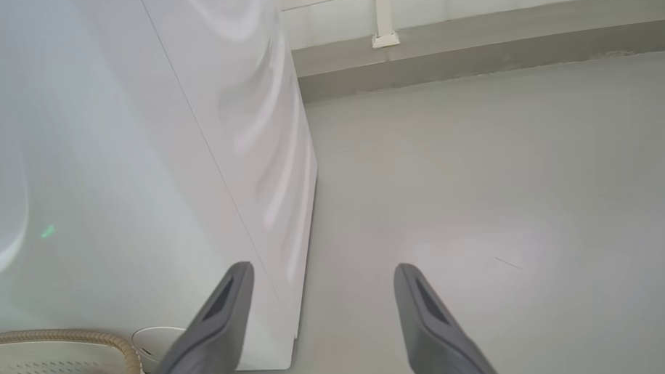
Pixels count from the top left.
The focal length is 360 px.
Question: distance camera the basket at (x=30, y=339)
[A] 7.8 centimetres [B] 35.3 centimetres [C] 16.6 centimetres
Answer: [B]

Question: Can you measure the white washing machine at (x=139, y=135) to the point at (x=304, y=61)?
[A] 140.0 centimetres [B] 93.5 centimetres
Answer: [B]

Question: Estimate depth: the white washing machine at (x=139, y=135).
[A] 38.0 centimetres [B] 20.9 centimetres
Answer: [B]

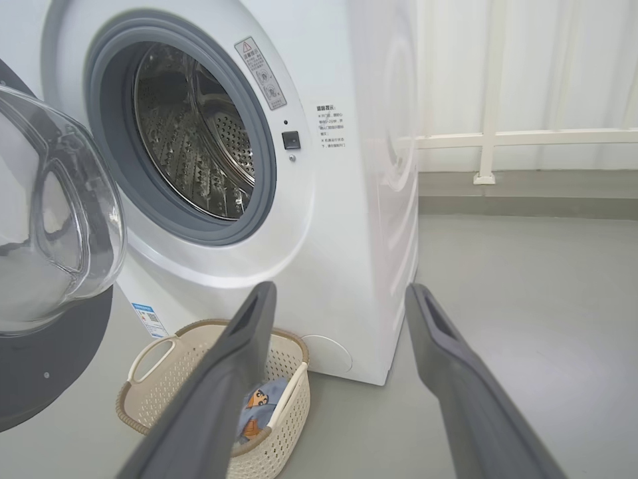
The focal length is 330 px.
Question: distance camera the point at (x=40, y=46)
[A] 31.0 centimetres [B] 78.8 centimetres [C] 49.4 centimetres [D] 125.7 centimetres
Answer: [C]

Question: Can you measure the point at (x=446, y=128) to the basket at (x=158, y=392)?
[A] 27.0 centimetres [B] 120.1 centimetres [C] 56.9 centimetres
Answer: [B]

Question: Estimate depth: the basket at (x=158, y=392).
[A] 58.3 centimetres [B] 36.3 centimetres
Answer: [A]

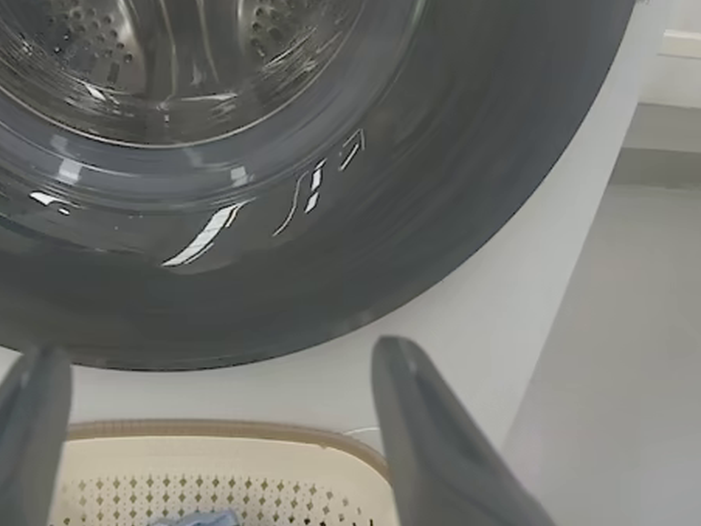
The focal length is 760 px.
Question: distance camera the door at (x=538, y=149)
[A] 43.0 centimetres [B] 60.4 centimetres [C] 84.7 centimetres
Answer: [A]

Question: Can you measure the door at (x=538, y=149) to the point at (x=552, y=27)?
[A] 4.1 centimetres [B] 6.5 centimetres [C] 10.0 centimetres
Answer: [B]

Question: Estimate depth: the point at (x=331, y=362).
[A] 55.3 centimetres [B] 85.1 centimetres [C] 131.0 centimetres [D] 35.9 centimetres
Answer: [A]

